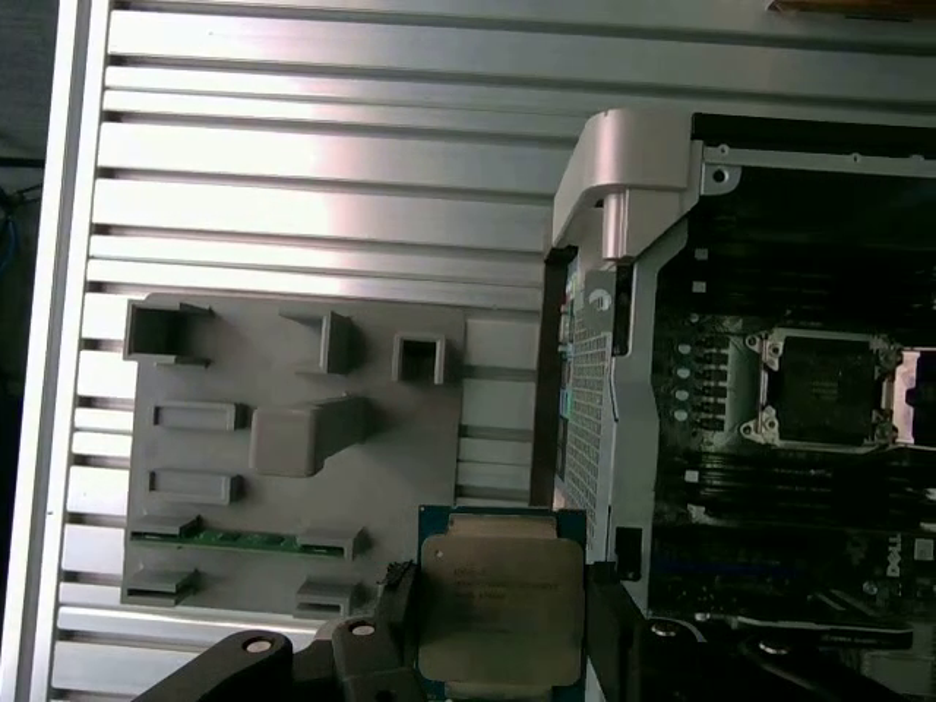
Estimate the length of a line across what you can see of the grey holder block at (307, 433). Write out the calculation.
Actual size ≈ 2.9 cm
Edge pixels: (304, 406), (313, 474)
Apparent size = sqrt((313 - 304)^2 + (474 - 406)^2) = 69 px
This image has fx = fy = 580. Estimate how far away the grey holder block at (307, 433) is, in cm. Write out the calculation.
Distance from the camera = focal length * actual size / apparent size = 580 * 2.9 / 69 = 24.4 cm
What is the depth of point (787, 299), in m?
0.362
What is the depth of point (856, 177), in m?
0.224
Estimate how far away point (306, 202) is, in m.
0.396
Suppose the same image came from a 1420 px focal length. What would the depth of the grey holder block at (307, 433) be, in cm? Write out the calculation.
Distance from the camera = focal length * actual size / apparent size = 1420 * 2.9 / 69 = 59.7 cm
